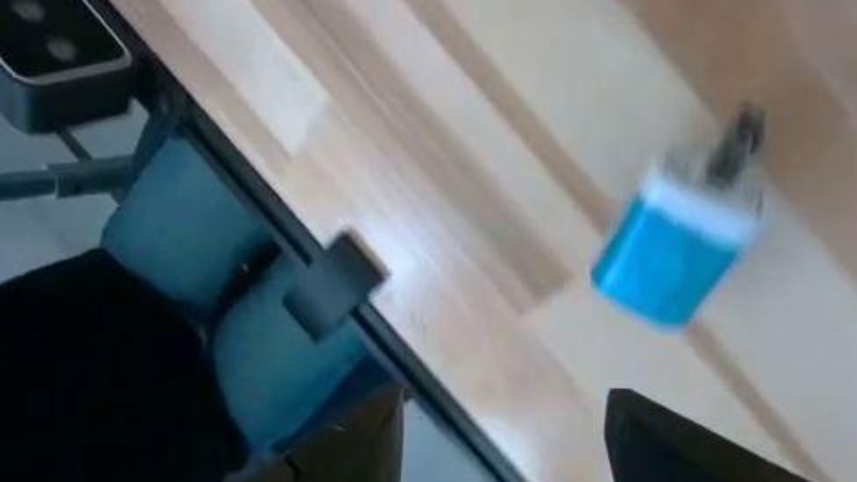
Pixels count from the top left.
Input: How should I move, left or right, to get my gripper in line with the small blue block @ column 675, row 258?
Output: Right.
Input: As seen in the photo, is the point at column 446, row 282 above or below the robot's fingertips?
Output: Above.
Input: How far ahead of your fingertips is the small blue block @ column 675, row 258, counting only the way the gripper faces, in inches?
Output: Approximately 1.2 inches.
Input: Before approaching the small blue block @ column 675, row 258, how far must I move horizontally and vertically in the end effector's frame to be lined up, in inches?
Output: 1.6 inches to the right, 0.9 inches up.
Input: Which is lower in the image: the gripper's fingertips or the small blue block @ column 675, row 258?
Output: The gripper's fingertips.
